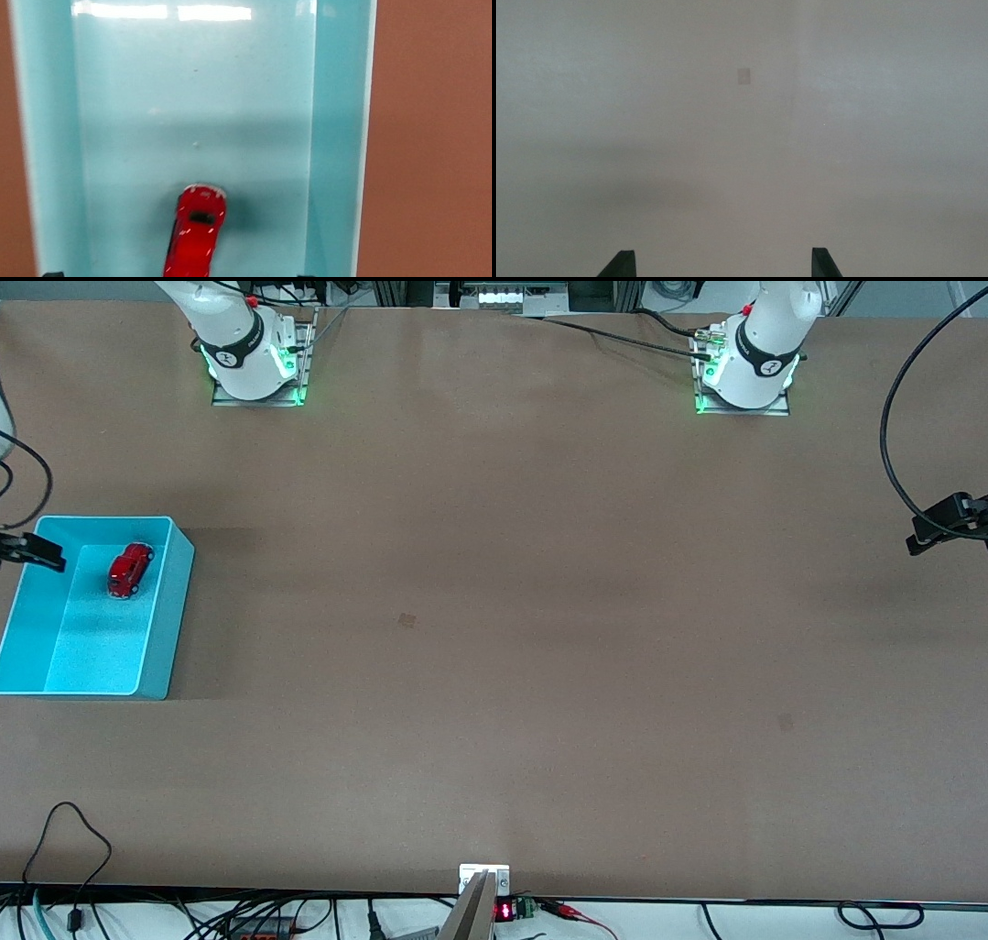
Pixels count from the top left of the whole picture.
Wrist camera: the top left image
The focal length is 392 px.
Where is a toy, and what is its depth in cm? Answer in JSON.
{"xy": [196, 238], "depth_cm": 34.1}
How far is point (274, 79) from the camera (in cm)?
36.9
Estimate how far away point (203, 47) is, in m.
0.362
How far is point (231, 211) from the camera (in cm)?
39.2
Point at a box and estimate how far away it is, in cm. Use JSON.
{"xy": [341, 102], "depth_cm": 31.3}
